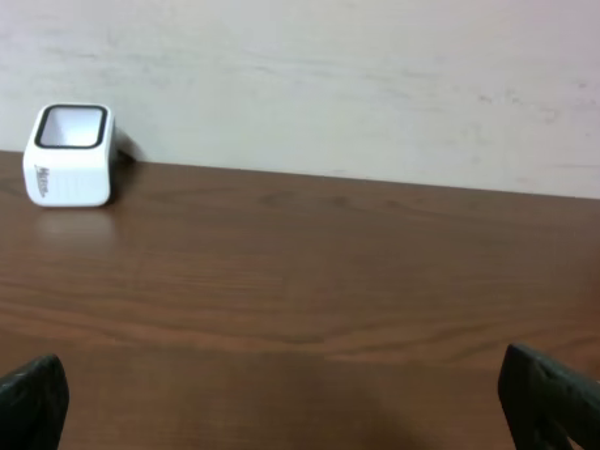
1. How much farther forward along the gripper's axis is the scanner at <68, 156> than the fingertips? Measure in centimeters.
37.2
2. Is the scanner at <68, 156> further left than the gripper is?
Yes
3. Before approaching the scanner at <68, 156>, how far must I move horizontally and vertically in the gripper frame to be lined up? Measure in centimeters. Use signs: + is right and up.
[-22.8, -4.1]
